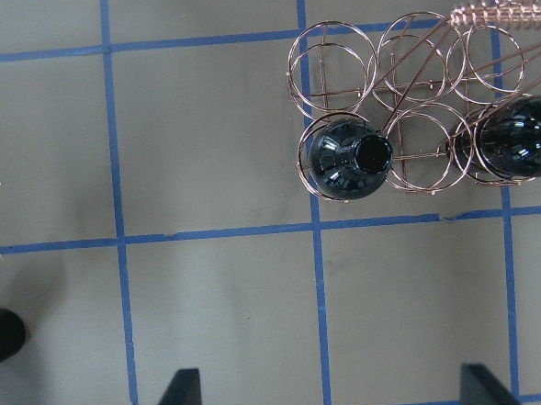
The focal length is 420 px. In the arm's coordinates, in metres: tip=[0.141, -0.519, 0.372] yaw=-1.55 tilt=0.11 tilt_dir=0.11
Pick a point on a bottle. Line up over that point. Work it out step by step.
Bottle: pixel (350, 154)
Where the gripper would land: (310, 271)
Offset right in the picture ~ 0.024 m
Offset up in the picture ~ 0.103 m
Picture right, in the arm's axes = (cos(yaw), sin(yaw)) = (cos(-1.55), sin(-1.55)) = (0.021, -1.000)
Picture up, in the arm's axes = (-sin(yaw), cos(yaw)) = (1.000, 0.021)
Move = offset right * picture right + offset up * picture up = 0.024 * (0.021, -1.000) + 0.103 * (1.000, 0.021) = (0.104, -0.022) m
Goal = tip + move = (0.141, -0.519) + (0.104, -0.022) = (0.245, -0.541) m
Length of the move = sqrt(0.104**2 + (-0.022)**2) = 0.106 m
Lined up already (within 0.02 m)? 0.106 >= 0.02, so no
